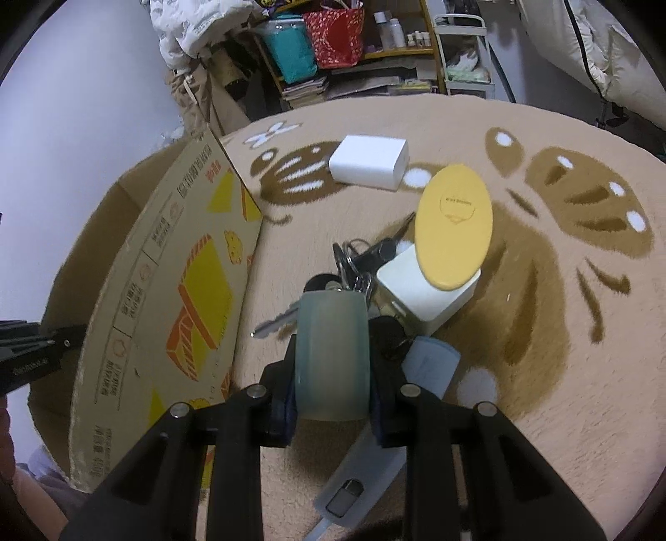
<question>Please compute the straight-line distance between the pale translucent keychain fob seen at (x=332, y=353) and pixel (x=147, y=322). (Unit: centimetres) Leave out the unit.</question>
<answer>9.1</answer>
<question>Compute the depth of pixel (x=372, y=459) in camera coordinates. (Unit: centimetres) Leave out the unit.</question>
<answer>9.6</answer>
<question>Which is further into the scene, the pale translucent keychain fob seen at (x=332, y=353) or pixel (x=527, y=177)?</question>
<answer>pixel (x=527, y=177)</answer>
<question>In three-dimensional space, how far apart are pixel (x=202, y=325) and pixel (x=318, y=239)? (Unit: centimetres) Leave out the unit.</question>
<answer>11.1</answer>
<question>What's the spatial distance between pixel (x=527, y=177) and pixel (x=236, y=384)? (Unit: centimetres) Leave out the unit.</question>
<answer>29.6</answer>
<question>Judge whether pixel (x=147, y=322) lies more than 20 cm away from the camera. (Y/N)</question>
<answer>N</answer>
